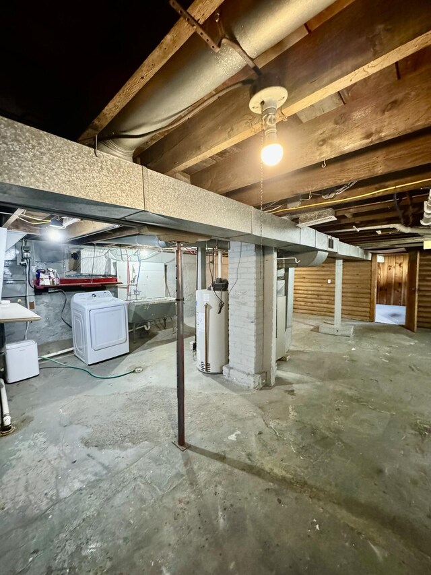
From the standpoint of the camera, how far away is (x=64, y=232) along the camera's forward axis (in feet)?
10.9

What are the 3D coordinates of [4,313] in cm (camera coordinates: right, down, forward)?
(-264, 32, 280)

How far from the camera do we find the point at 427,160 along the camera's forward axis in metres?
1.31

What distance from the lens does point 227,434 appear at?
7.08 ft

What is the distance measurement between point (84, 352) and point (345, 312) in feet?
24.8

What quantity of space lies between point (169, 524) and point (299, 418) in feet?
5.07

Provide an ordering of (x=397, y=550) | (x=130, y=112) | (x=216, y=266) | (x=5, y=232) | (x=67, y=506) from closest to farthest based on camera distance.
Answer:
1. (x=130, y=112)
2. (x=397, y=550)
3. (x=67, y=506)
4. (x=5, y=232)
5. (x=216, y=266)

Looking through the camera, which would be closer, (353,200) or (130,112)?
(130,112)

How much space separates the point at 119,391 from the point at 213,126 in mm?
3114

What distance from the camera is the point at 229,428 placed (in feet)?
7.35

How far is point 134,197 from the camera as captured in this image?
1.21 metres

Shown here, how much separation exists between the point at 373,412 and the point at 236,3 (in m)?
3.35

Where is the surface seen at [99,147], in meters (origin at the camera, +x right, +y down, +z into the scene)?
(-0.55, -0.67, 1.07)

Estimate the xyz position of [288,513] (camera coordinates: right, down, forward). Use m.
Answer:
(0.47, 1.46, 1.45)

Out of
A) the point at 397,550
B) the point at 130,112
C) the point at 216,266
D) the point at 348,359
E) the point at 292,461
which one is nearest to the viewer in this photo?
the point at 130,112

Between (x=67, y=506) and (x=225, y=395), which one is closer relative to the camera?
(x=67, y=506)

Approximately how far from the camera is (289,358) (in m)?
4.08

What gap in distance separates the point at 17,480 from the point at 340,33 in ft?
10.5

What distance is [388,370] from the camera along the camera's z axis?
360 centimetres

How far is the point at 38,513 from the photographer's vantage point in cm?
146

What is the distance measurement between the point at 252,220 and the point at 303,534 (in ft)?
7.20

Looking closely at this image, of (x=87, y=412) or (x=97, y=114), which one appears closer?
(x=97, y=114)

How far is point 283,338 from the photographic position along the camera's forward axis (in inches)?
150
